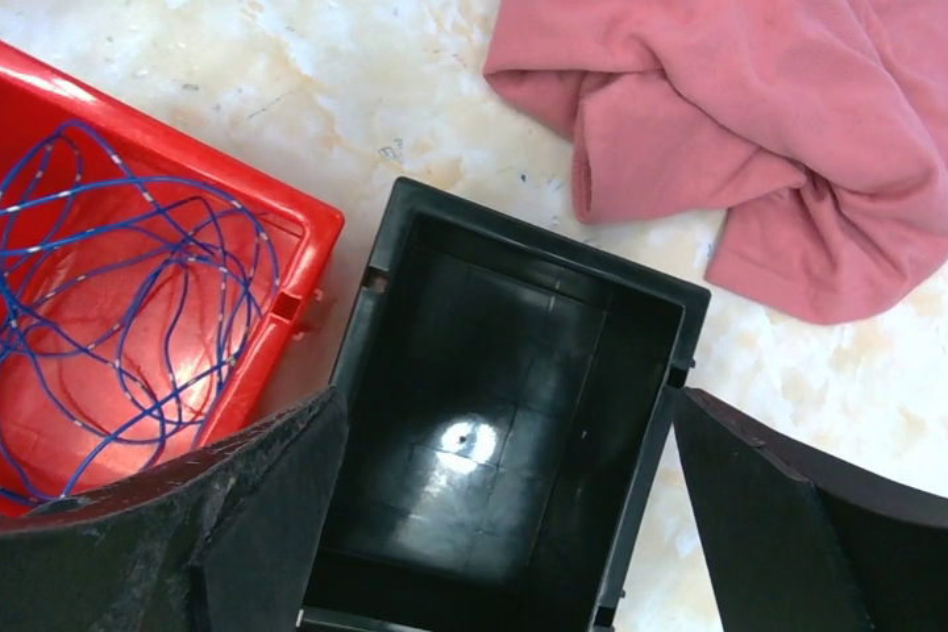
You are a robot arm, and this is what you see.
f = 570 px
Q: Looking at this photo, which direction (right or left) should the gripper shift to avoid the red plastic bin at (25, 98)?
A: right
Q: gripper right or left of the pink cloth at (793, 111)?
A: left
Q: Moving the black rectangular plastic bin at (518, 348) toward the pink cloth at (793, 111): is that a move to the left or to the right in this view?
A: right
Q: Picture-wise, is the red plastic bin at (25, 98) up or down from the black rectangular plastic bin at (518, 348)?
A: up
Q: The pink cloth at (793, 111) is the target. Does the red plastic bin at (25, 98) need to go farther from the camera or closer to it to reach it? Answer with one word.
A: farther
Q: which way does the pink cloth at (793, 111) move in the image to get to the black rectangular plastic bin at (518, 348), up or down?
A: down
